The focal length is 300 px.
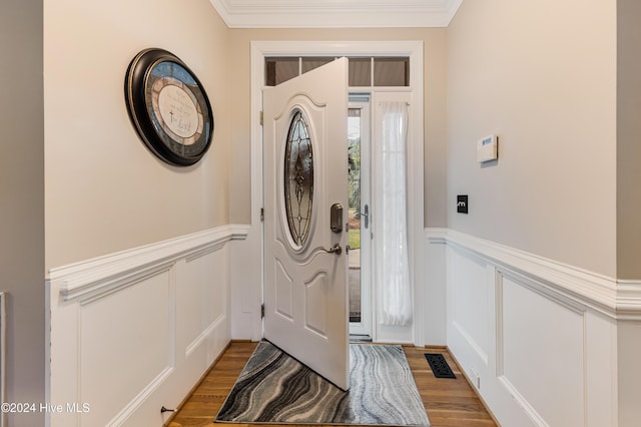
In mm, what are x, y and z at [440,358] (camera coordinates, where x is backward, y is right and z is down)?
(-2098, 847, 1025)

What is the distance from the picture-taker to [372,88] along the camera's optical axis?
2264 mm

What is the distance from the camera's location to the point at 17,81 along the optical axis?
91cm

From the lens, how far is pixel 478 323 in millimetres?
1737

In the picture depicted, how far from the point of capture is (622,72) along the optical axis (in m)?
0.85

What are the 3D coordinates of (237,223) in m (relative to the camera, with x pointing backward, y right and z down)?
(-2.32, -0.65, 0.07)

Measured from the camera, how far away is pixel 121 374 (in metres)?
1.21

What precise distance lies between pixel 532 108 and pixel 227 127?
191 centimetres

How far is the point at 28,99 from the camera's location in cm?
91

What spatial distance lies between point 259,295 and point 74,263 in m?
1.44

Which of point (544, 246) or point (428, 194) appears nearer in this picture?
point (544, 246)

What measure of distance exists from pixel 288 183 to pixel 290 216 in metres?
0.23

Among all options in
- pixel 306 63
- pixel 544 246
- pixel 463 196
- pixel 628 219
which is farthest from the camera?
pixel 306 63

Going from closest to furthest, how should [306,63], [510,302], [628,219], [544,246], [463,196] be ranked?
1. [628,219]
2. [544,246]
3. [510,302]
4. [463,196]
5. [306,63]

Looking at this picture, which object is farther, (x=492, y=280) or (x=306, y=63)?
(x=306, y=63)

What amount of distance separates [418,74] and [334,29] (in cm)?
72

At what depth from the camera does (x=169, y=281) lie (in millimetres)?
1524

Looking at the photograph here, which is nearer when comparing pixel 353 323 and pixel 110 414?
pixel 110 414

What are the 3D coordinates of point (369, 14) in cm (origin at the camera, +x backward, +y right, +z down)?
(-221, 36, -148)

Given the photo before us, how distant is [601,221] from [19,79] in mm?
1836

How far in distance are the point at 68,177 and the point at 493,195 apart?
1824 mm

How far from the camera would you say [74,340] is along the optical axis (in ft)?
3.30

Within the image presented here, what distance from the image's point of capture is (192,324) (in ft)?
5.77
